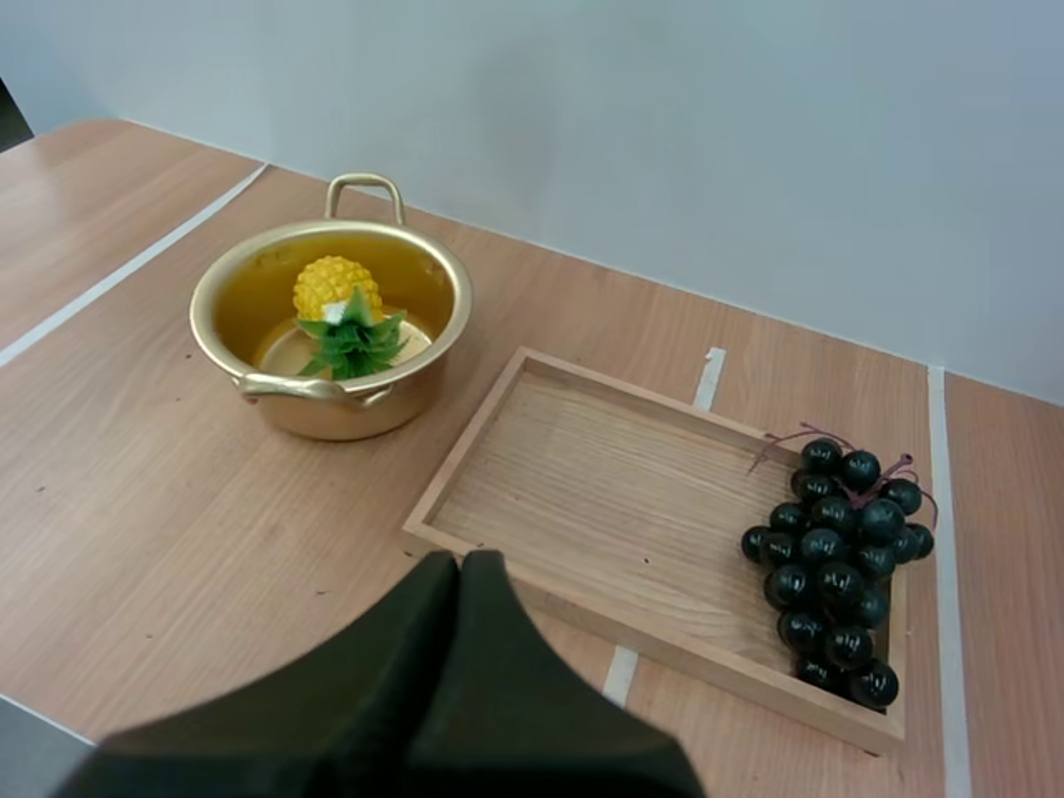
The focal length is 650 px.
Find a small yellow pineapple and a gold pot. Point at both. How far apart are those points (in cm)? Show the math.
Small yellow pineapple: at (330, 281), depth ≈ 41.7 cm
Gold pot: at (241, 315), depth ≈ 41.7 cm
Difference across the image ≈ 6.1 cm
Depth difference = 41.7 - 41.7 = 0.0 cm
Total distance = √(difference across the image² + depth difference²) = √(6.1² + 0.0²) = 6.1 cm
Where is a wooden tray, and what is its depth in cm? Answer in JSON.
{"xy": [615, 494], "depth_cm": 38.8}
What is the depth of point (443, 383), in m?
0.431
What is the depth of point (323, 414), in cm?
37.0
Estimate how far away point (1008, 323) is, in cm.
45.7
